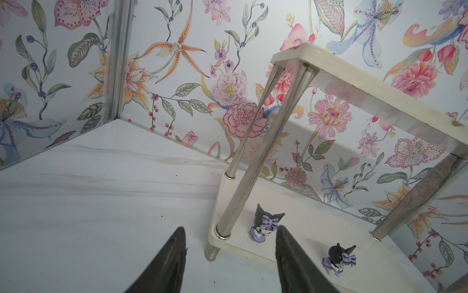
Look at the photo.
**Question:** Would a leftward sideways sweep of the gripper, in the camera's view, be the direction that could clip the figurine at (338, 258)?
**Answer:** No

**Question:** Relative to the figurine, does the gripper go toward or away from it when sliding slightly left in the camera's view?
**Answer:** Away from

